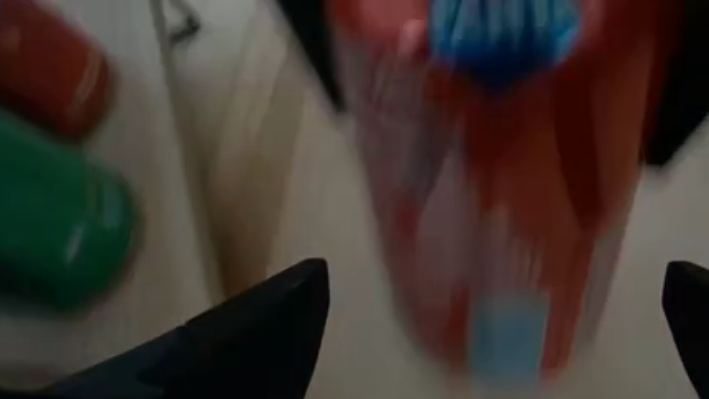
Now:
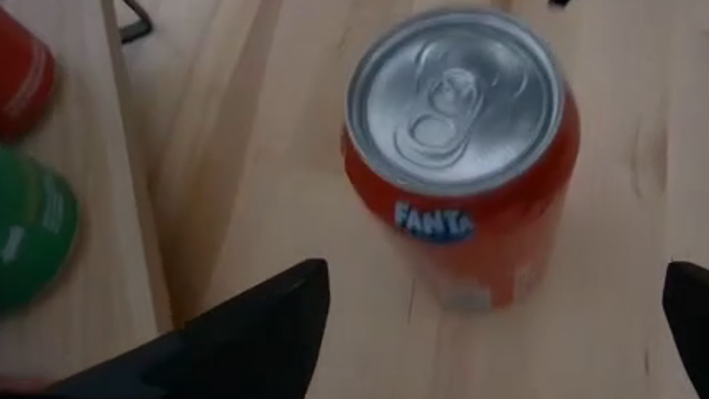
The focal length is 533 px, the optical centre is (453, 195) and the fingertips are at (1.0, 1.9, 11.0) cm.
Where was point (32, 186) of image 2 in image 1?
[90, 184]
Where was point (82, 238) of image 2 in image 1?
[139, 237]
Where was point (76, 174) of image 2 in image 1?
[132, 173]
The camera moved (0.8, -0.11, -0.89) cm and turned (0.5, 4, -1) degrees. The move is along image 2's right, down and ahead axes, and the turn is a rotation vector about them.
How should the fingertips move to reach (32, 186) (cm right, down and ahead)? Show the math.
In image 1: (90, 184)
Lens distortion: small
Without the rotation = (90, 184) rotated by (-0.5, -4, 1) degrees = (33, 181)
Shift in y = 181 - 186 = -5 px, too small to triangulate
Depth by eye ≈ 19.4 cm
Right of the camera ≈ -15.6 cm
Down from the camera ≈ -0.3 cm
Offset = (right, down, depth) - fingertips = (-15.6, -0.3, 19.4) - (1.0, 1.9, 11.0) = (-16.6, -2.2, 8.4) cm
Would closing now pinch that exact spot? no
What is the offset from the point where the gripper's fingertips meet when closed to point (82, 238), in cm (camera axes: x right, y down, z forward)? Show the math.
In image 1: (139, 237)
Lens distortion: small
Without the rotation = (139, 237) rotated by (-0.5, -4, 1) degrees = (86, 238)
Shift in x = 86 - 82 = 4 px, too small to triangulate
Depth by eye ≈ 21.6 cm
Right of the camera ≈ -15.2 cm
Down from the camera ≈ 1.8 cm
Offset = (right, down, depth) - fingertips = (-15.2, 1.8, 21.6) - (1.0, 1.9, 11.0) = (-16.2, -0.1, 10.6) cm
Would closing now pinch that exact spot? no
